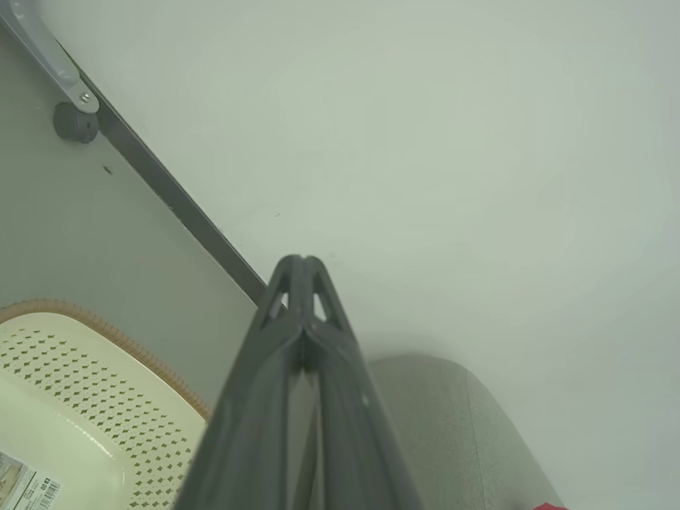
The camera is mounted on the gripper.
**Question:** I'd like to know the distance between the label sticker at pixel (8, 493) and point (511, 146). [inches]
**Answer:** 29.1

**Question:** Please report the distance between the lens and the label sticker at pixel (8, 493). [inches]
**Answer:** 14.5

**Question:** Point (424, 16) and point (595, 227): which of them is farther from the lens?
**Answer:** point (595, 227)

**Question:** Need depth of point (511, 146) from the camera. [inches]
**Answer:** 23.6

